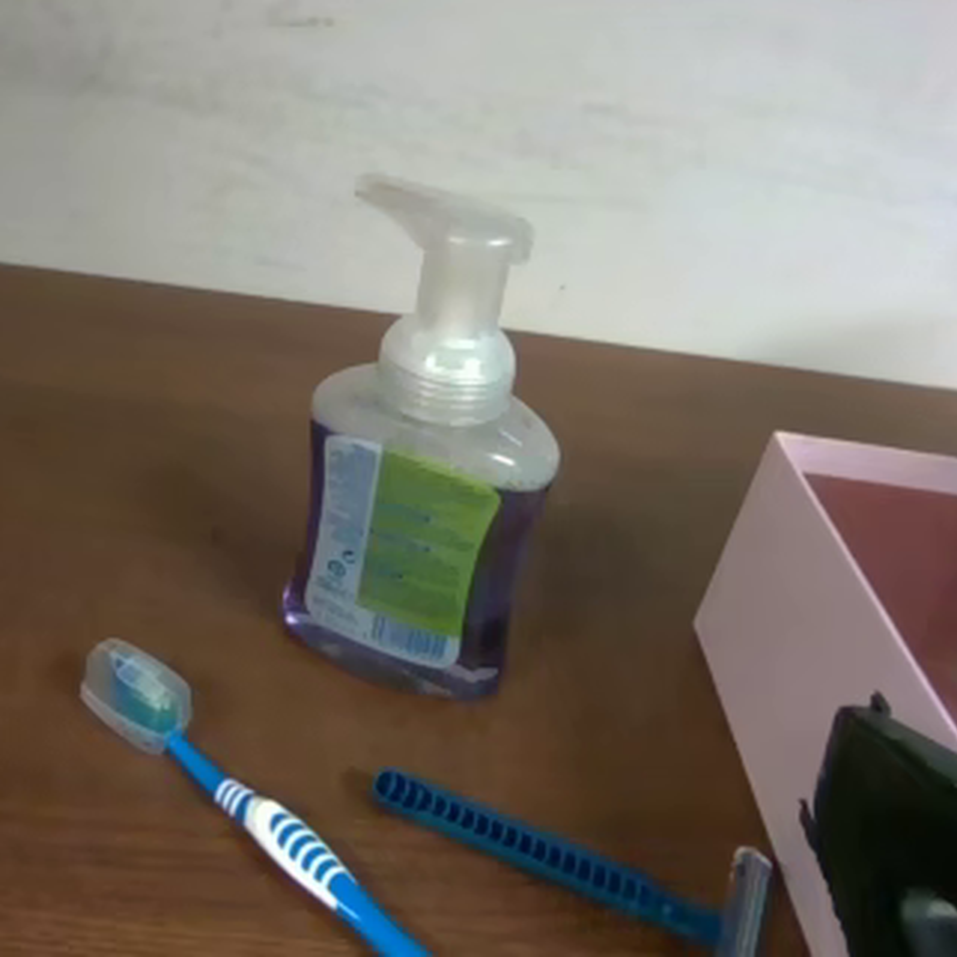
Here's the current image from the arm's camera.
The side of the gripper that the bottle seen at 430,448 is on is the right.
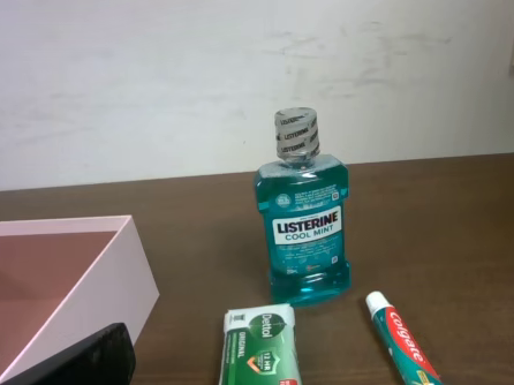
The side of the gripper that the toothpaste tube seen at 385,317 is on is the right.
